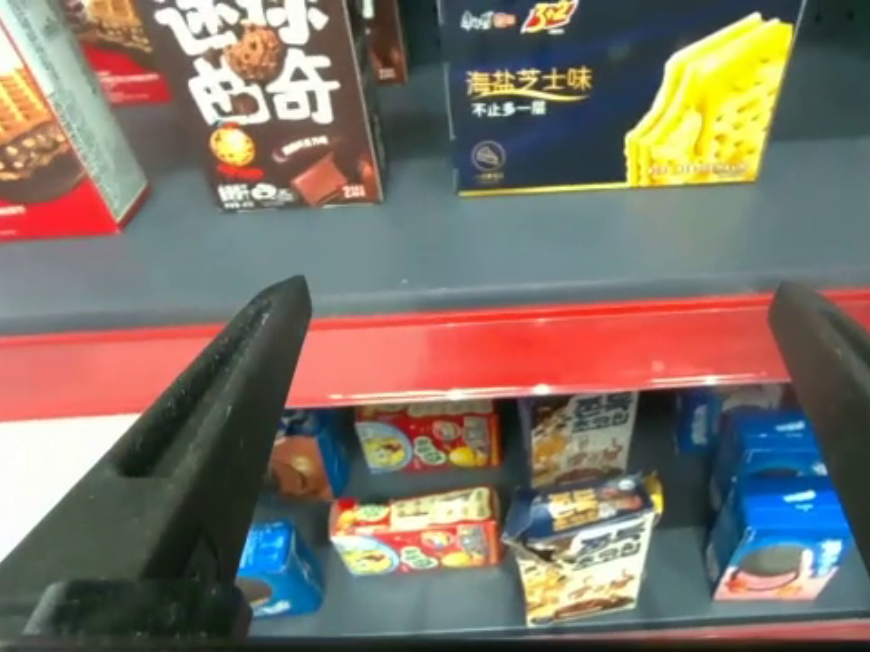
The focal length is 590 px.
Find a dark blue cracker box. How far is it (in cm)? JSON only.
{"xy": [278, 578], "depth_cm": 47.8}
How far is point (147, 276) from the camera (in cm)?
26.2
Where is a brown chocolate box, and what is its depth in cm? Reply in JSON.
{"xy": [261, 62], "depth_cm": 23.6}
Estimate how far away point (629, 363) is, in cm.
24.7
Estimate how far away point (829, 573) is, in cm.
49.9
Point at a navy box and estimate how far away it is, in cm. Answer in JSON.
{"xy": [611, 93], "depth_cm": 26.9}
